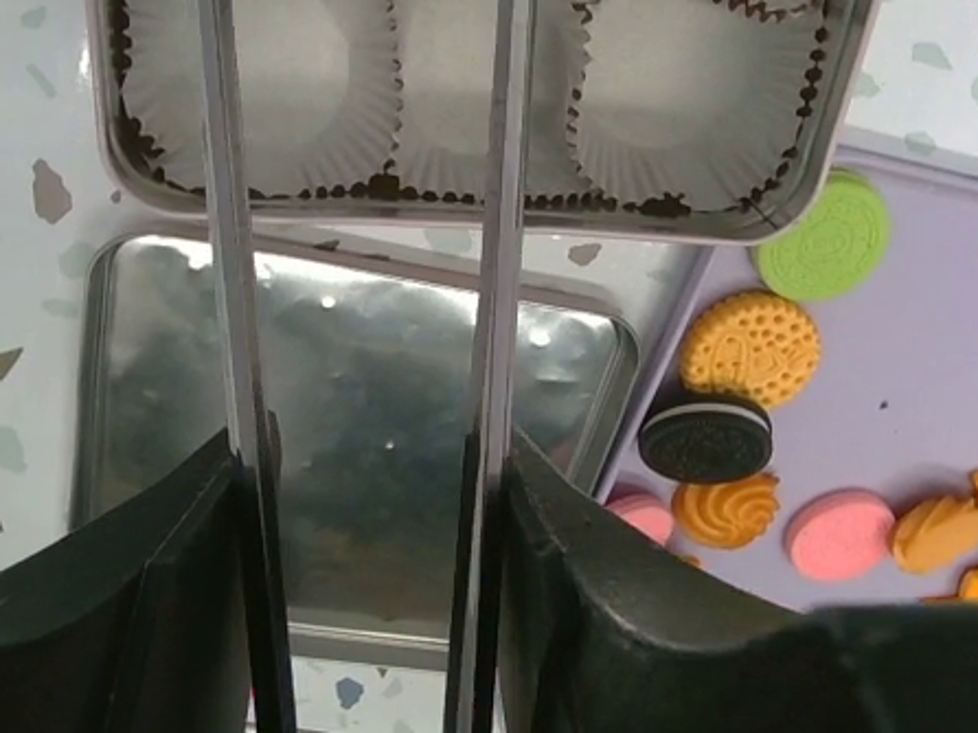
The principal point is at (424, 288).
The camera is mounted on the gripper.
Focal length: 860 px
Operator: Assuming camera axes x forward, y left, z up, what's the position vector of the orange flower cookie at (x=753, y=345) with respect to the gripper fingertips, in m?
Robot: (0.144, -0.121, 0.005)
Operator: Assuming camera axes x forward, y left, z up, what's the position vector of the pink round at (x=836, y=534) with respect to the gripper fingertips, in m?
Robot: (0.195, -0.175, -0.075)
